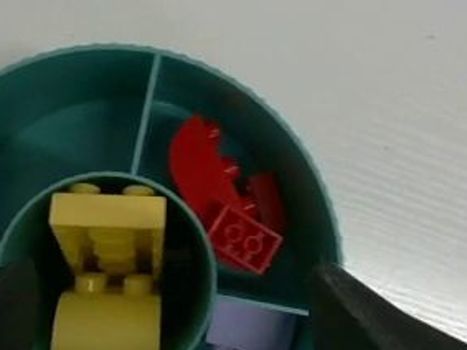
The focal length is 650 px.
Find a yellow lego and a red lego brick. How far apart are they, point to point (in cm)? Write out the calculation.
Yellow lego: pixel (106, 327), depth ≈ 18.5 cm
Red lego brick: pixel (246, 245), depth ≈ 23.5 cm
Gap across the image ≈ 4.8 cm
Depth gap = 23.5 - 18.5 = 5.0 cm
Straight-line distance = √(gap across the image² + depth gap²) = √(4.8² + 5.0²) = 6.9 cm
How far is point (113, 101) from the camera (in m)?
0.270
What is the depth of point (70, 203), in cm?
17.9
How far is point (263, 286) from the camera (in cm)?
25.5
